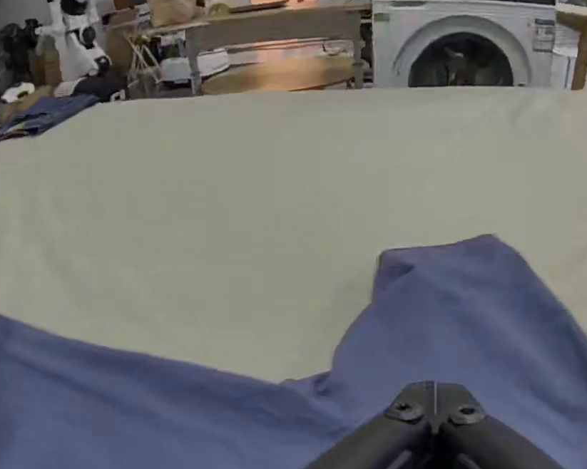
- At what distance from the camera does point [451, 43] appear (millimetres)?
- 1111 millimetres.
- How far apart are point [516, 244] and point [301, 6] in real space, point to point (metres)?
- 1.374 metres.
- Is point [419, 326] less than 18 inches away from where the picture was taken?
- Yes.
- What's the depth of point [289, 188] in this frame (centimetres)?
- 48.2 centimetres.
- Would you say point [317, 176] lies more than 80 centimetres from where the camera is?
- No.
